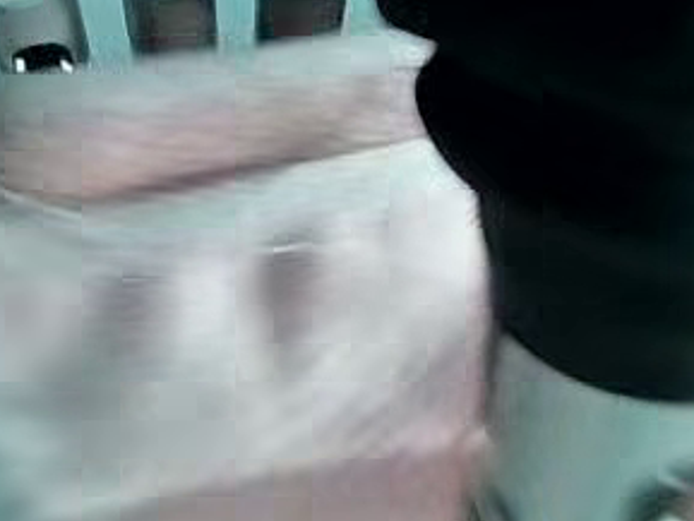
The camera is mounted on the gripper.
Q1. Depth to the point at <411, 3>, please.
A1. Around 6.8 cm

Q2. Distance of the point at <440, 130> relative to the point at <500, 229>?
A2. Around 1.1 cm

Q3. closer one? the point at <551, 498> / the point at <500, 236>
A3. The point at <500, 236>

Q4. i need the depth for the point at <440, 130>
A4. Around 7.4 cm

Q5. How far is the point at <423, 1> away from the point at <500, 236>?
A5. Around 2.5 cm

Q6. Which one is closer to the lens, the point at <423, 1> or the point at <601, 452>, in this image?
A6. The point at <423, 1>

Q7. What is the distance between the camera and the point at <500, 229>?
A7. Around 7.6 cm

